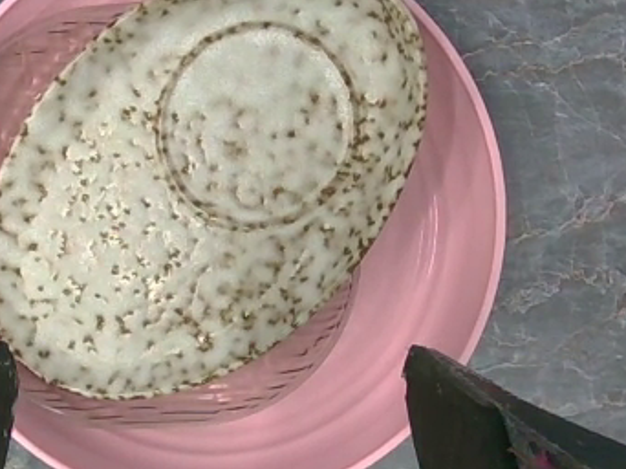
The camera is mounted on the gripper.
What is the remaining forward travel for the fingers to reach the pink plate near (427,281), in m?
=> roughly 0.084 m
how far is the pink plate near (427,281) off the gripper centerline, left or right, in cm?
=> right 7.8 cm
